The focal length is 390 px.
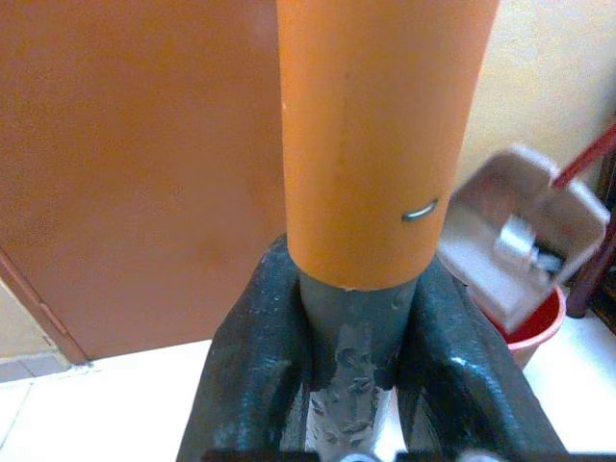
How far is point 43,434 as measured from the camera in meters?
0.873

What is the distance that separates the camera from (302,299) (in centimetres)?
7.0

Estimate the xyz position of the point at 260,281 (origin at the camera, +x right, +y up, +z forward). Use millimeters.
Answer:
(-9, -9, 71)

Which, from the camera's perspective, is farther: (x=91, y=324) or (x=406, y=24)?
(x=91, y=324)

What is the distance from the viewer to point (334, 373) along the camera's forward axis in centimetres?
7.4

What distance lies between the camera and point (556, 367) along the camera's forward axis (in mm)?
879

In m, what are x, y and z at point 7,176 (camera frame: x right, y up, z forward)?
(-0.542, 0.097, 0.693)

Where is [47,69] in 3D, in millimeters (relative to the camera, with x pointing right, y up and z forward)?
(-409, 250, 603)

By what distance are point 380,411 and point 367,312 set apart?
36mm

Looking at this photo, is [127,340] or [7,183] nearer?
[7,183]

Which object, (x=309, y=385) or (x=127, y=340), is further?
(x=127, y=340)

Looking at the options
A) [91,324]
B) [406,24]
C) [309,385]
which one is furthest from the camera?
[91,324]

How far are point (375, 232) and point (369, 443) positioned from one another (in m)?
0.061

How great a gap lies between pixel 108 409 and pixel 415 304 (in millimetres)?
1044

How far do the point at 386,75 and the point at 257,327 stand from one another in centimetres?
4.2

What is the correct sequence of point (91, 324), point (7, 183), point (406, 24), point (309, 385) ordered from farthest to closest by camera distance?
point (91, 324)
point (7, 183)
point (309, 385)
point (406, 24)

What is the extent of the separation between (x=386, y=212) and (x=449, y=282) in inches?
0.91

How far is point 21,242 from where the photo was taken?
2.559ft

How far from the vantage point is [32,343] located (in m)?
0.935

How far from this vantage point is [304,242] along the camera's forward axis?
6.1cm

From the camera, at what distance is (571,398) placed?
81.9 cm

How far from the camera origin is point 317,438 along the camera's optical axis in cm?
9.0

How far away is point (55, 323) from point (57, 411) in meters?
0.207
